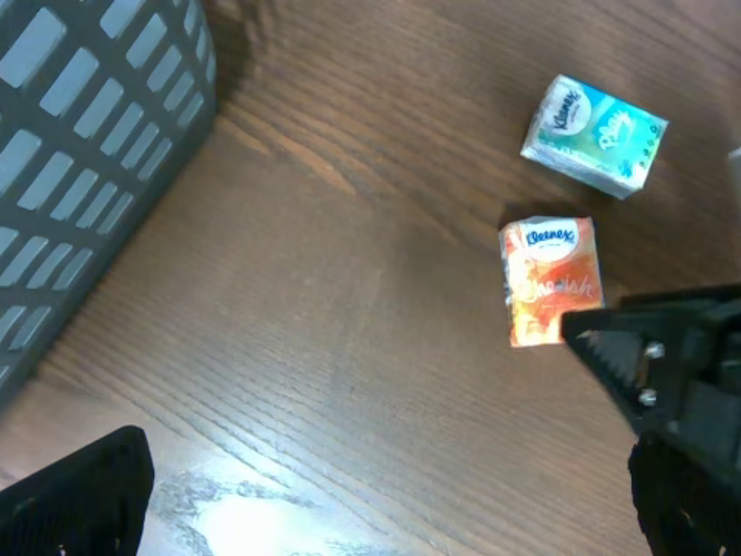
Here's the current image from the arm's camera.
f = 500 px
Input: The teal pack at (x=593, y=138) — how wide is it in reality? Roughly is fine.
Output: The teal pack at (x=593, y=138): about 5 cm.
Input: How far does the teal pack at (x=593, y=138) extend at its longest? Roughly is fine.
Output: Approximately 8 cm.
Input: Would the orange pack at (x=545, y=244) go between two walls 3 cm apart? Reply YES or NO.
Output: NO.
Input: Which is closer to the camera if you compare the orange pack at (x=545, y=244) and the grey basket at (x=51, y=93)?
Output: Looks like the grey basket.
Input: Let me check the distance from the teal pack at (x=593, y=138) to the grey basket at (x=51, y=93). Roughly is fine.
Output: Looks like 28 cm.
